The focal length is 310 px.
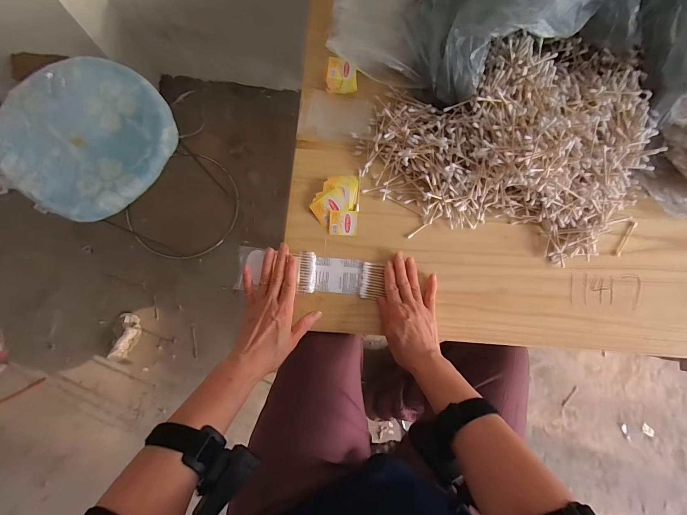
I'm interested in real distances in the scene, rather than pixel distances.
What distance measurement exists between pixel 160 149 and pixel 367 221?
1.370ft

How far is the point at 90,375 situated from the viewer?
0.869 meters

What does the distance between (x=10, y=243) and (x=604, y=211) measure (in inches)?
57.15

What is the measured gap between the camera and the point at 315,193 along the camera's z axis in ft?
1.606

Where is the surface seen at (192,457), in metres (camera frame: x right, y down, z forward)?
(-0.141, 0.186, 0.291)

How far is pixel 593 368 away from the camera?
94.6cm

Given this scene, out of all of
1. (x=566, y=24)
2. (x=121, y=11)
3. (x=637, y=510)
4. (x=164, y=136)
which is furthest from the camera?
(x=637, y=510)

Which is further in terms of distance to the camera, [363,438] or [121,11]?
[121,11]

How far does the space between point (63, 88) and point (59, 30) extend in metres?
0.780

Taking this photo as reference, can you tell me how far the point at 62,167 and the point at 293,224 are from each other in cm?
44.3

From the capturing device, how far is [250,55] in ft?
3.177

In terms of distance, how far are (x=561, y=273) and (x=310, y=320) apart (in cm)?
40.1

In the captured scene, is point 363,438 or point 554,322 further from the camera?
point 554,322

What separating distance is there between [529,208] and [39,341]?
1247 mm

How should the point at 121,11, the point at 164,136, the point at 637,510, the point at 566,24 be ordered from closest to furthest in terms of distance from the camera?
1. the point at 566,24
2. the point at 164,136
3. the point at 121,11
4. the point at 637,510

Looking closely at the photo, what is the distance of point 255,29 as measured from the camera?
0.919 metres

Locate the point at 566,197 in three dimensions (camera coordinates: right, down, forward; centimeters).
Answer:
(34.0, -9.1, 47.1)

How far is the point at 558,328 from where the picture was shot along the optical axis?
496 millimetres

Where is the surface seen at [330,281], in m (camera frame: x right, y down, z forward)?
(-0.019, 0.036, 0.478)

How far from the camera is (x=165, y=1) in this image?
2.569ft

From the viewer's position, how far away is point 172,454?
286 mm

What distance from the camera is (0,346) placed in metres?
0.867

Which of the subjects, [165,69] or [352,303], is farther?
[165,69]
